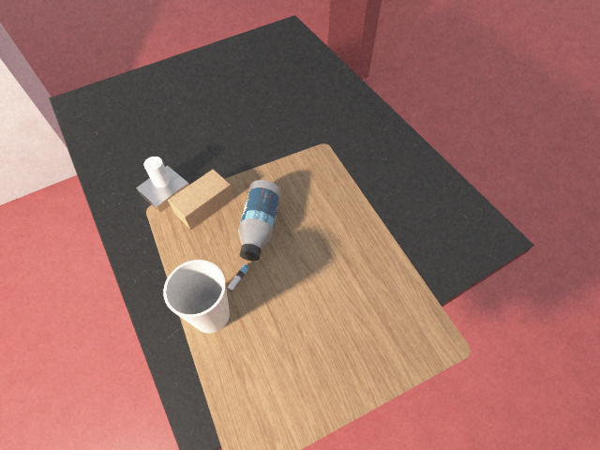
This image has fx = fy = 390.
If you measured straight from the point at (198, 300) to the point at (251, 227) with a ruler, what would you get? 12.8cm
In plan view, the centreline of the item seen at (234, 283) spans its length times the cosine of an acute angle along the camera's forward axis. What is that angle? 29°
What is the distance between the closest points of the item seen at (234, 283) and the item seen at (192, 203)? 10.8cm
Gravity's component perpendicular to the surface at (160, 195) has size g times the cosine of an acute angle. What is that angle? 1°
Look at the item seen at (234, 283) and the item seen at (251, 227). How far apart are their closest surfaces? 0.6cm
